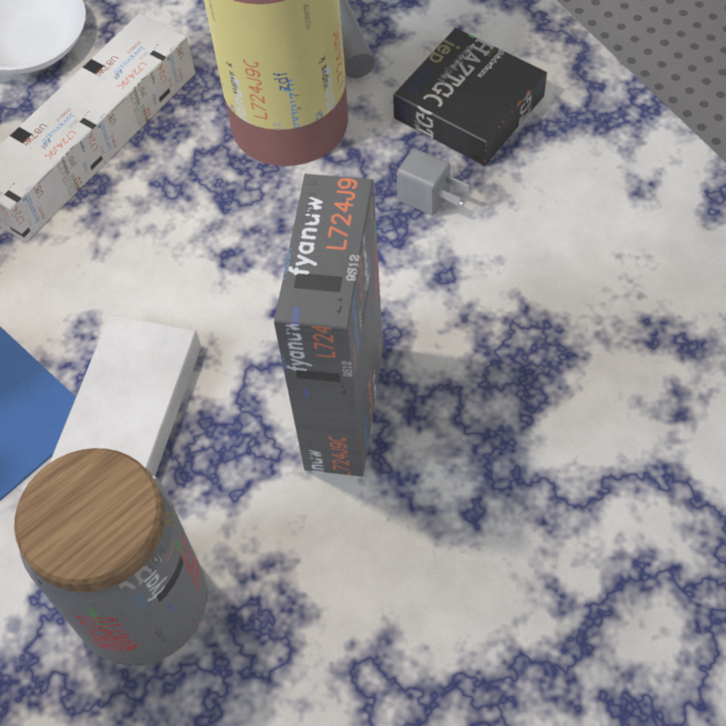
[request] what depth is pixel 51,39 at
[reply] 93.5 cm
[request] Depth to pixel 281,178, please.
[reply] 86.1 cm
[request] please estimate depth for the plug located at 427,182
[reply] 81.0 cm
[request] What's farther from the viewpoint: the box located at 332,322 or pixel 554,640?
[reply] pixel 554,640
